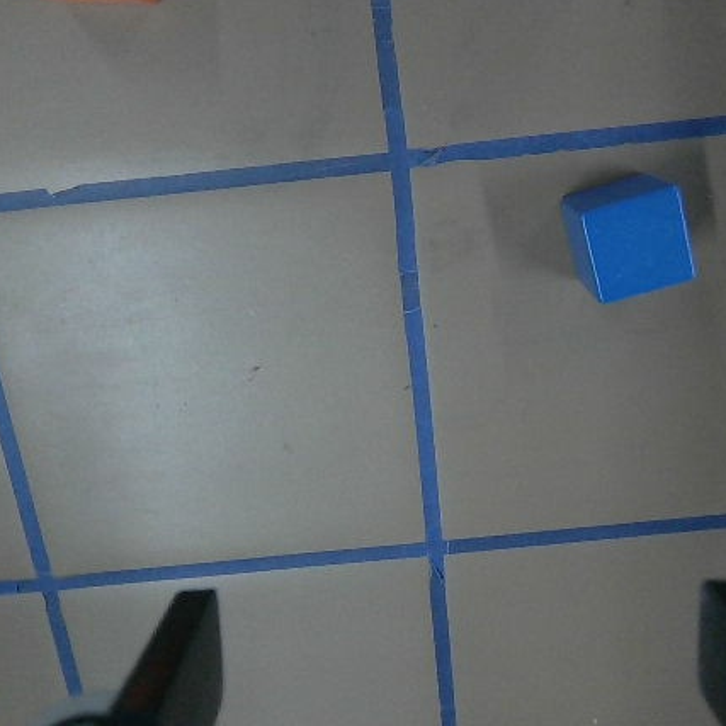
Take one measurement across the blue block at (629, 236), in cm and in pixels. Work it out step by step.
Real span ≈ 6.0 cm
Endpoints: (616, 182), (643, 292)
Span in pixels = √((643 − 616)² + (292 − 182)²) = 113 px
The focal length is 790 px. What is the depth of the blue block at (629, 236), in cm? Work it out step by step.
Distance from the camera = focal length × real span / span in pixels = 790 × 6.0 / 113 = 41.9 cm
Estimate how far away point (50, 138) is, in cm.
41.7
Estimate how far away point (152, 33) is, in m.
0.402
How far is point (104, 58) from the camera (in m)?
0.406
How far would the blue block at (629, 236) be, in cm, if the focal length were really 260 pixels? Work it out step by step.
Distance from the camera = focal length × real span / span in pixels = 260 × 6.0 / 113 = 13.8 cm
